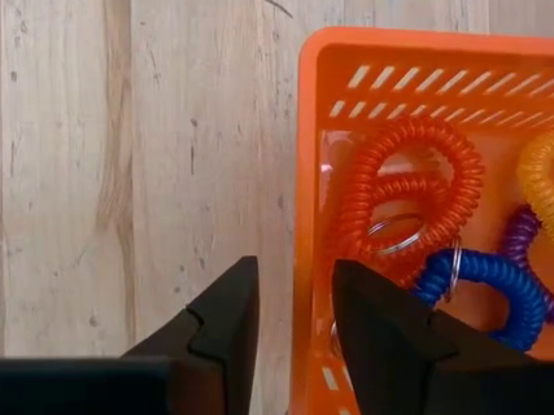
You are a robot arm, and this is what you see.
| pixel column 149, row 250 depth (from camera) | 0.154 m. |
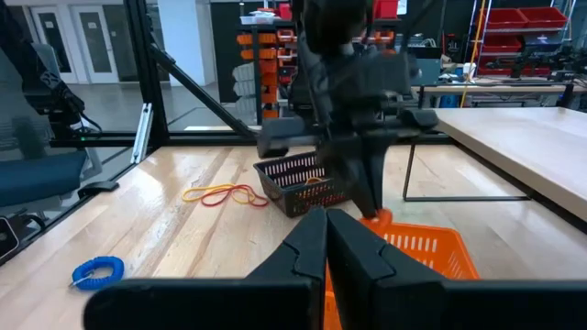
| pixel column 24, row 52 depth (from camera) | 0.608 m. |
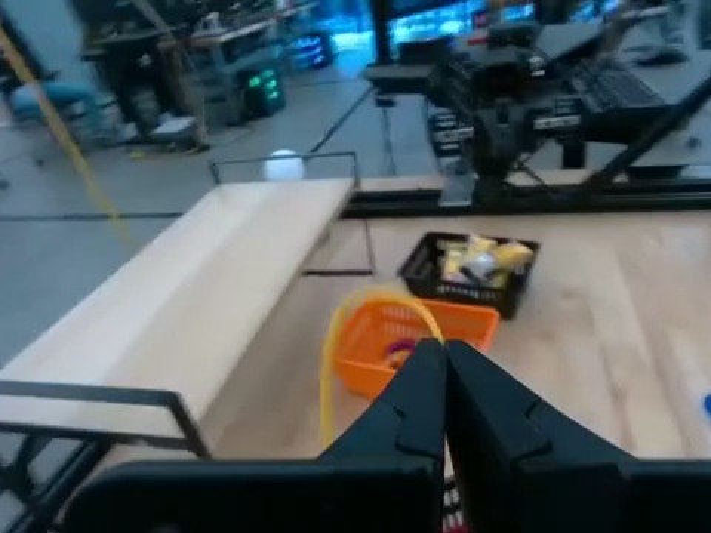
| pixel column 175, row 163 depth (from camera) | 3.831 m. |
